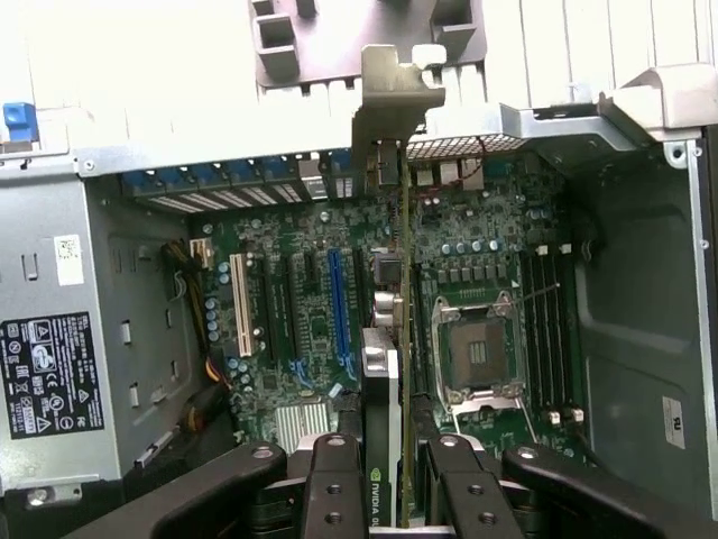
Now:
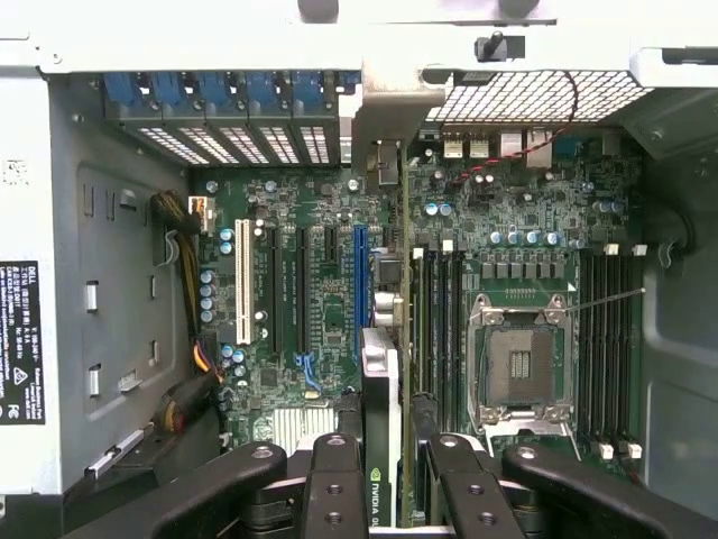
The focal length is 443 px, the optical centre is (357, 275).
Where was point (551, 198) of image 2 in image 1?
[490, 211]
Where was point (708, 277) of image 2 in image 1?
[615, 268]
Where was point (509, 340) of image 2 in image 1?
[467, 333]
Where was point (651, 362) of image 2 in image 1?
[586, 339]
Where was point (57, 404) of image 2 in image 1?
[112, 415]
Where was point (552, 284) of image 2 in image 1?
[498, 283]
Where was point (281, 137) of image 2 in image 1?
[259, 191]
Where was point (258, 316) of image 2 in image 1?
[256, 332]
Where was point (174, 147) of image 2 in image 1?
[175, 205]
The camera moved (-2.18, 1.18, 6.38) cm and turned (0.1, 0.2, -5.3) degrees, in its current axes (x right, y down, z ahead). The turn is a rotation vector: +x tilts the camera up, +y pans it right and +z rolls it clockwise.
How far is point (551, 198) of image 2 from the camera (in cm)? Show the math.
Same point in image 1: (490, 211)
Lens distortion: small
With the camera's turn undone = (490, 211) rotated by (-0.1, -0.2, 5.3) degrees = (494, 224)
Disparity in x = 494 - 551 = -57 px
Pixels from centre = 494 - 357 = 137 px
Depth = (focal length * move right - pixels from centre * move ahead) / disparity = (443 * (-2.18) - 137 * 6.38) / (-57) = (-965.74 - 874.06) / (-57) = -1839.8 / (-57) = 32.3 cm
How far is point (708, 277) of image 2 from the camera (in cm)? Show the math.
Same point in image 1: (615, 268)
Lens distortion: small
With the camera's turn undone = (615, 268) rotated by (-0.1, -0.2, 5.3) degrees = (612, 293)
Disparity in x = 612 - 708 = -96 px
Pixels from centre = 612 - 357 = 255 px
Depth = (focal length * move right - pixels from centre * move ahead) / disparity = (443 * (-2.18) - 255 * 6.38) / (-96) = (-965.74 - 1626.9) / (-96) = -2592.64 / (-96) = 27.0 cm
